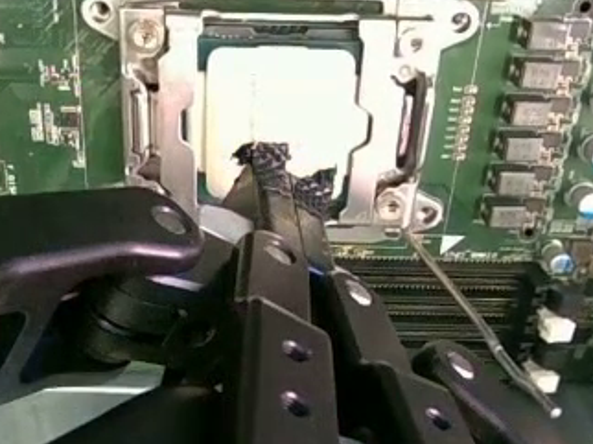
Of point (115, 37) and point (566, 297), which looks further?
point (566, 297)

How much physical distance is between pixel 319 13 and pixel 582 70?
73mm

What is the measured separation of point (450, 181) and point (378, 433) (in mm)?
134

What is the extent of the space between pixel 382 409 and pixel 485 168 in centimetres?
13.5

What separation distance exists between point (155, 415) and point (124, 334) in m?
0.028

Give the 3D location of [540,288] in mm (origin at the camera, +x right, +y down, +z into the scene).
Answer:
(72, 20, 224)

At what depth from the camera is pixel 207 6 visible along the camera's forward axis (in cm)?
18.7

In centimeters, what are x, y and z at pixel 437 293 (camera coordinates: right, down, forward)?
(4.4, 2.3, 23.4)

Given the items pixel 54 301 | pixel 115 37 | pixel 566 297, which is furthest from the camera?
pixel 566 297

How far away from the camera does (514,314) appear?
0.236 m

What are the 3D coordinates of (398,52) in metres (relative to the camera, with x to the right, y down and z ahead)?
(0.026, -0.044, 0.194)

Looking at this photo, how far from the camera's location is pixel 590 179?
22.1 centimetres

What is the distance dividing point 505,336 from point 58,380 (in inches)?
6.84

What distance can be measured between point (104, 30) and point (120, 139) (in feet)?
0.101

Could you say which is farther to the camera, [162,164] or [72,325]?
[162,164]

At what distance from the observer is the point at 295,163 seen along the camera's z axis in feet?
0.666

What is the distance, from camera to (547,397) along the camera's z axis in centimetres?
25.0

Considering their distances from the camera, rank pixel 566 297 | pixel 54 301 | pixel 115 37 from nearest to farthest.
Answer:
pixel 54 301, pixel 115 37, pixel 566 297

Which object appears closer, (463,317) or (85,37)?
(85,37)

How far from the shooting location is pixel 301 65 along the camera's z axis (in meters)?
0.190

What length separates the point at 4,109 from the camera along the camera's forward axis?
0.198 m

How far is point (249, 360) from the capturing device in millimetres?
86

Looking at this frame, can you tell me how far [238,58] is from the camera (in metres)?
0.188
